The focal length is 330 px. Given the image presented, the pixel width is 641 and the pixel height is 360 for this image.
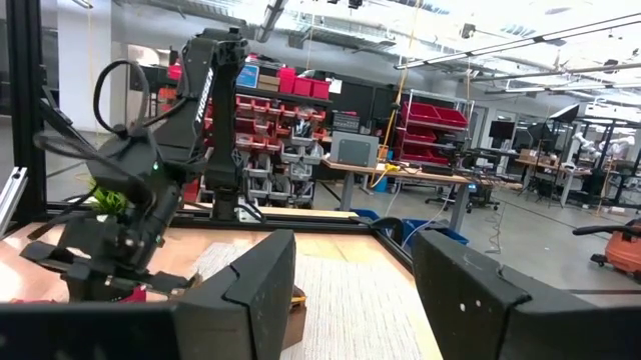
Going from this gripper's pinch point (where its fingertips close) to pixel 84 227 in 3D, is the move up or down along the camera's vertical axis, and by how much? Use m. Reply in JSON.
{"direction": "down", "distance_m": 0.026}

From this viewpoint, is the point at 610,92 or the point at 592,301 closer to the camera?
the point at 592,301

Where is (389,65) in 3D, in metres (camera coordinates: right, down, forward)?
(1.070, -1.873, 5.225)

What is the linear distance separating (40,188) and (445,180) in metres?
2.50

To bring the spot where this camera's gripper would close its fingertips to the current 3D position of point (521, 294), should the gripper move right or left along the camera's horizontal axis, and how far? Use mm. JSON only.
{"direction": "right", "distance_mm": 27}

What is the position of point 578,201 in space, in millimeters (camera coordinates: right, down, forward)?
(4074, 316, 5129)

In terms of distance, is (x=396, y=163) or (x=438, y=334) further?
(x=396, y=163)

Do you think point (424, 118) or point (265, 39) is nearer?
point (424, 118)

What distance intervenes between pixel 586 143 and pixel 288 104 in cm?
490.8

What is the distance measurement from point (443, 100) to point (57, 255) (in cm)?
535.6

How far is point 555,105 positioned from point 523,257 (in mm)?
3592

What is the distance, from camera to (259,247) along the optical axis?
86 millimetres

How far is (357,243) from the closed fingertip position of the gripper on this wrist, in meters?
0.66

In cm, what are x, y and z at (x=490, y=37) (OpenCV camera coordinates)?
(249.9, -215.3, 480.9)

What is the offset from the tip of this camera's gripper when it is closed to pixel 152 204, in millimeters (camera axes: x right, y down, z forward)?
(-205, 8, 262)

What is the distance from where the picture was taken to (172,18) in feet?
15.21

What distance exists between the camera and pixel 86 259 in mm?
351

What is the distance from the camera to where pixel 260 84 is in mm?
2206

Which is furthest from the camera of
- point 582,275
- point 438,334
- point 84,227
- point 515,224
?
point 515,224

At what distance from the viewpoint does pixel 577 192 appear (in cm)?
501.3

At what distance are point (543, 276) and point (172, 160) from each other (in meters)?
3.17

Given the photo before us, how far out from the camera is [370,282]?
582 millimetres

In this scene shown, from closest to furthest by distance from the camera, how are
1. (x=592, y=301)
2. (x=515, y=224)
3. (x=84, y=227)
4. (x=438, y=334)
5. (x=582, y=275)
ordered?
(x=438, y=334) → (x=84, y=227) → (x=592, y=301) → (x=582, y=275) → (x=515, y=224)

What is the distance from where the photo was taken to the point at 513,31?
441.5cm

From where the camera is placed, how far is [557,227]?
4171 millimetres

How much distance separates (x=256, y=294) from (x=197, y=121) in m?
0.43

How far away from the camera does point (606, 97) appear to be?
511.1 cm
